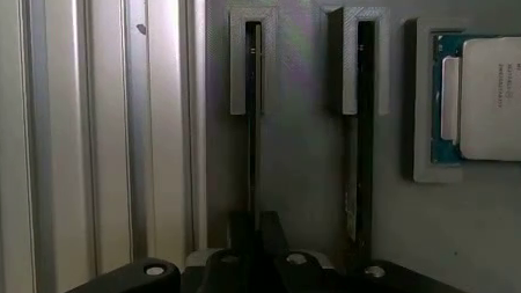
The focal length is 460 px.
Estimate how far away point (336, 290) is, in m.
0.095
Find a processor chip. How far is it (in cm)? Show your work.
Pixel: (516, 78)
Opposite edges: (516, 37), (516, 160)
Apparent size = 160 - 37 = 123 px
True size ≈ 4.2 cm
Distance = focal length × true size / apparent size = 460 × 4.2 / 123 = 15.7 cm
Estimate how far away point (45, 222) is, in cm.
18.4
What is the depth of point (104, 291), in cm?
9.1
